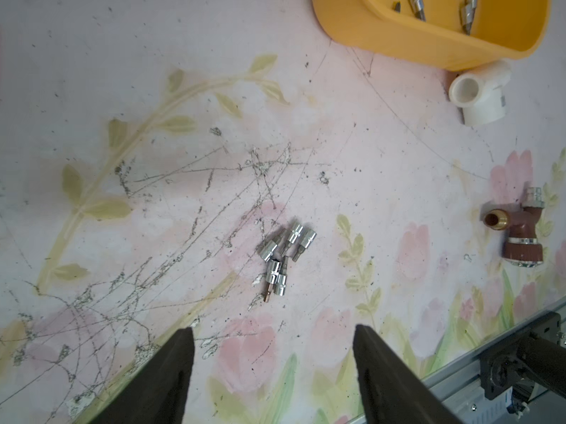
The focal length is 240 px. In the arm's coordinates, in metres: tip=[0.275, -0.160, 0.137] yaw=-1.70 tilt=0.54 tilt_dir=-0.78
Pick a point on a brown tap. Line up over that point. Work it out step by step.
Brown tap: at (522, 251)
Going straight down, the gripper lands at: (226, 262)
Error right in the image: about 0.398 m
Error up in the image: about -0.019 m (as if seen from straight overhead; perspective puts the point's pixel above the landing spot)
Image right, in the arm's axes = (cos(yaw), sin(yaw)) = (cos(-1.70), sin(-1.70)) = (-0.129, -0.992)
Image up, in the arm's axes = (-sin(yaw), cos(yaw)) = (0.992, -0.129)
Move = error right * image right + error up * image up = 0.398 * (-0.129, -0.992) + (-0.019) * (0.992, -0.129) = (-0.070, -0.392) m
New position = tip + move = (0.275, -0.160) + (-0.070, -0.392) = (0.205, -0.552) m
Length of the move = sqrt((-0.070)^2 + (-0.392)^2) = 0.398 m
Lined up before moving (within 0.02 m)? 0.398 >= 0.02, so no
